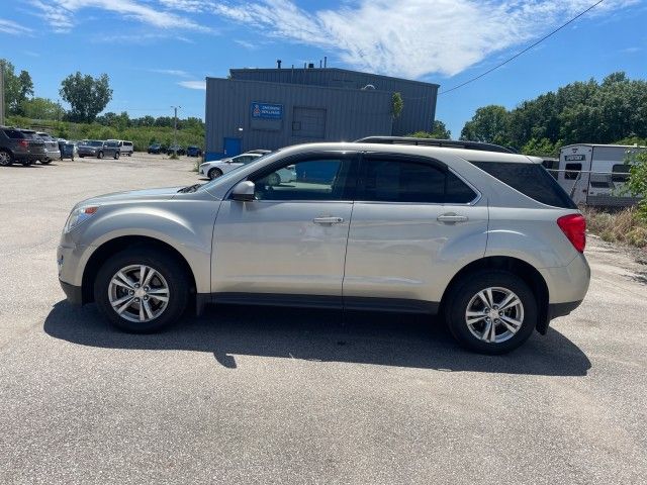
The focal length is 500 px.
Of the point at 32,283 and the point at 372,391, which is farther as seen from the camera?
the point at 32,283

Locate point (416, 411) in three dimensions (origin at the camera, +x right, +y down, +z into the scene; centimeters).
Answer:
(63, 116, 344)

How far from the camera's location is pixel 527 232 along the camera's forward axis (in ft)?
14.2

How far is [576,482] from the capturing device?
2.78 meters

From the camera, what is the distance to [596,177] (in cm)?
1830

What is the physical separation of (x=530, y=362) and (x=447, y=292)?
3.11 ft

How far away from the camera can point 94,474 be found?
2.60m

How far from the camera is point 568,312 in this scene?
14.8 feet

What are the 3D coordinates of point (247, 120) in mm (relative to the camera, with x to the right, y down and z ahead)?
(-4932, -7872, 32500)

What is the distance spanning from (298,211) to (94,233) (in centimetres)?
179

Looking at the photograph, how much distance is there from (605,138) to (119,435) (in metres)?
59.3

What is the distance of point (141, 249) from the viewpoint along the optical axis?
174 inches

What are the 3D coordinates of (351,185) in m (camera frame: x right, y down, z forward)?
(0.25, -0.51, 4.46)

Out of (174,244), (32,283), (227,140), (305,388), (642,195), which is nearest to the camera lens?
(305,388)

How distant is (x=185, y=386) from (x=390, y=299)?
1856mm

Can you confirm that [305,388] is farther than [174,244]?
No

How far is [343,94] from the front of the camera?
107ft

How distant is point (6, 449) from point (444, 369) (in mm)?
3070

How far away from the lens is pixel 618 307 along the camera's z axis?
6359 mm

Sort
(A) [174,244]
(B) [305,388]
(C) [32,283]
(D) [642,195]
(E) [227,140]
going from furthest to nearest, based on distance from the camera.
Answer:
(E) [227,140] > (D) [642,195] > (C) [32,283] > (A) [174,244] > (B) [305,388]

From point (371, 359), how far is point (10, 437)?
2609 mm

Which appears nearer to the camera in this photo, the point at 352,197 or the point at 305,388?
the point at 305,388

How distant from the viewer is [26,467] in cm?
261
